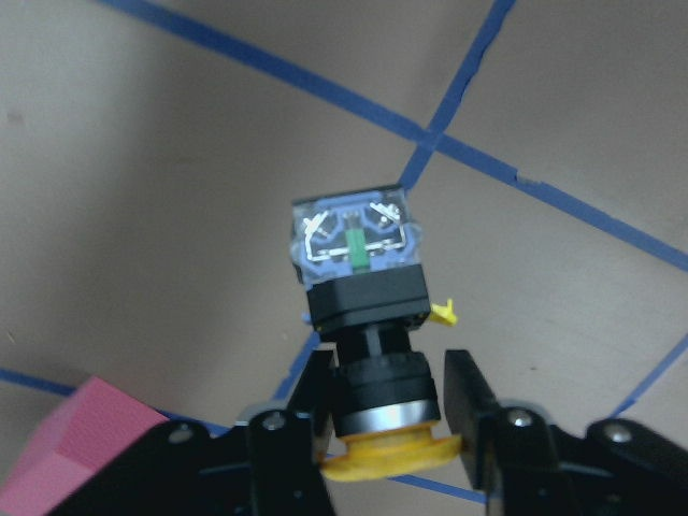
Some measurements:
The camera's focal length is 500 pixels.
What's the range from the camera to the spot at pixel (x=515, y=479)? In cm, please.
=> 8.4
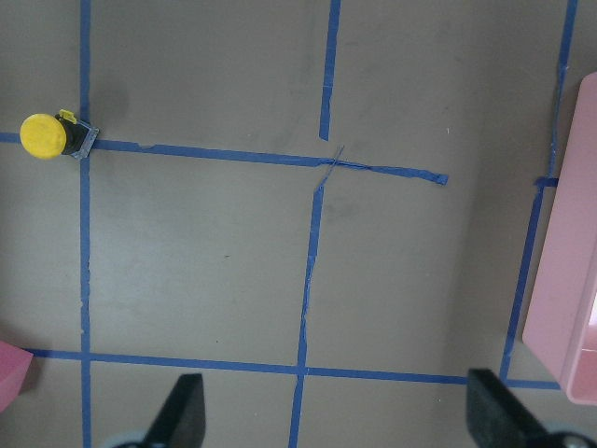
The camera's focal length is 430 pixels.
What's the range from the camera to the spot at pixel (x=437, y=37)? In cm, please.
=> 43.3
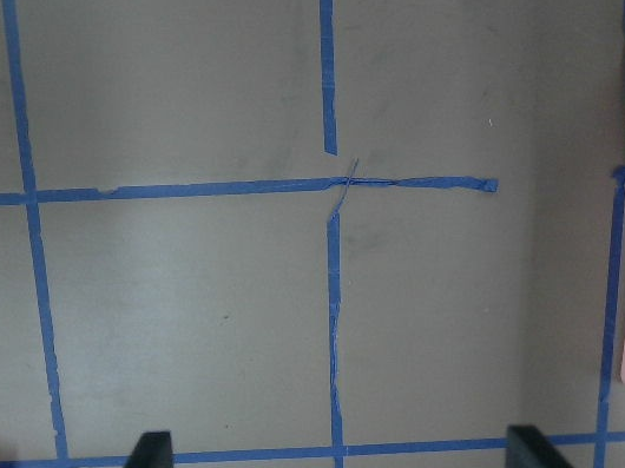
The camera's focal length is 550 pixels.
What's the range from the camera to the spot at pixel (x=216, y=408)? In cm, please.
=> 47.1
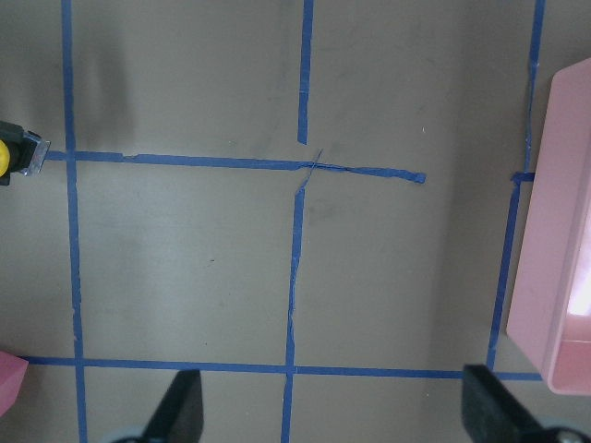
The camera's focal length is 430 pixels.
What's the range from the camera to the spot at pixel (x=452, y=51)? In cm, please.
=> 44.3
